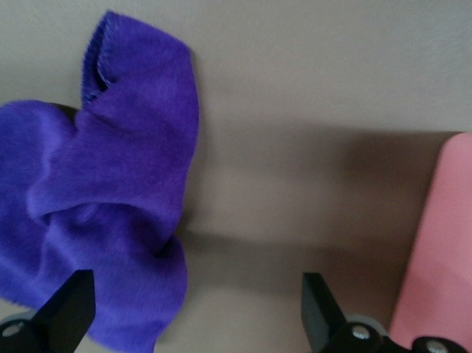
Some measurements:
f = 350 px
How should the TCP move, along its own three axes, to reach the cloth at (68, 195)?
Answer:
Left: 6.4 centimetres, up: 3.8 centimetres, forward: 0.9 centimetres.
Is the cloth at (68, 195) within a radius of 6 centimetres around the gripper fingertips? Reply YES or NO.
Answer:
NO.
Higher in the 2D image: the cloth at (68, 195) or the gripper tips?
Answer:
The cloth at (68, 195).
